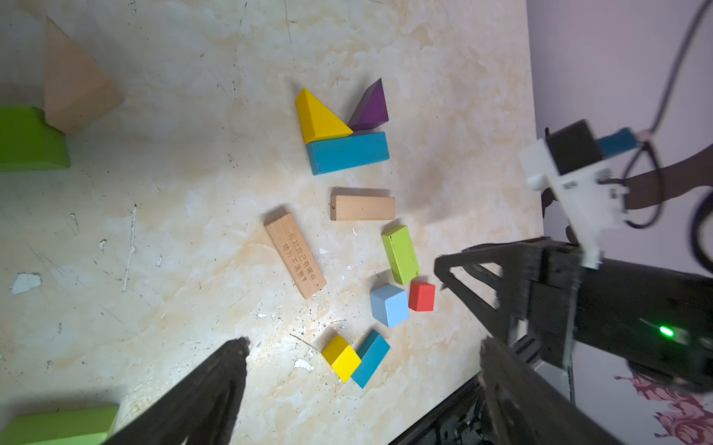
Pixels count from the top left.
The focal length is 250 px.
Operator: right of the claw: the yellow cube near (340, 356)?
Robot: no
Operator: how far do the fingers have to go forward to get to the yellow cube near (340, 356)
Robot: It's 9.4 cm.
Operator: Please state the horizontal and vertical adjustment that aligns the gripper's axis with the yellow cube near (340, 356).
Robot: The gripper should go 1.8 cm left and 13.6 cm down.
